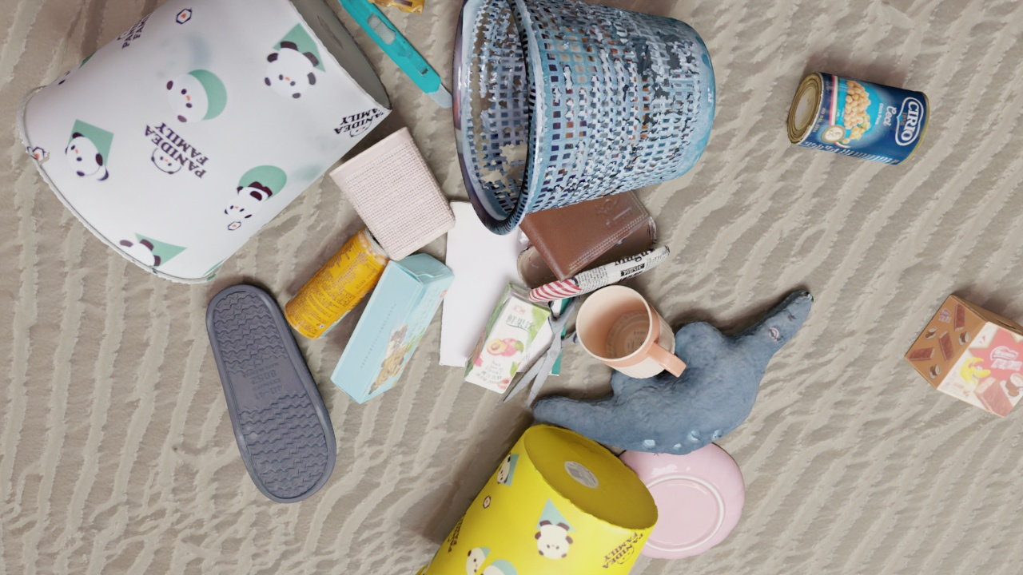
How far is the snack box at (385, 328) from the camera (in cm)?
83.6
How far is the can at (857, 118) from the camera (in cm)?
73.9
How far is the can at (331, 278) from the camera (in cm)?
83.2
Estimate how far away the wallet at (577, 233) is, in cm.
76.8
